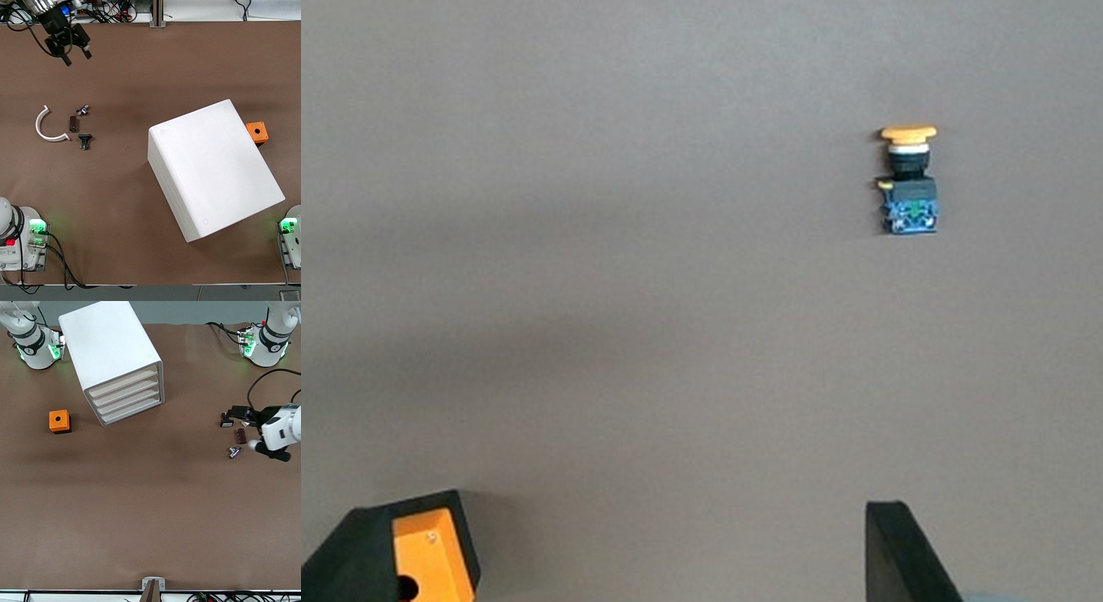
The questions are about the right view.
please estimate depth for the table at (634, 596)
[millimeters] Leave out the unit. 664
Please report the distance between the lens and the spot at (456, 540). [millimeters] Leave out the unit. 606
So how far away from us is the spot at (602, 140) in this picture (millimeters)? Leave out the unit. 577
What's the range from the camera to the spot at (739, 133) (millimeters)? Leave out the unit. 582
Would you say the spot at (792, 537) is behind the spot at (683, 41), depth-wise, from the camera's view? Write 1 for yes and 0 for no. 1
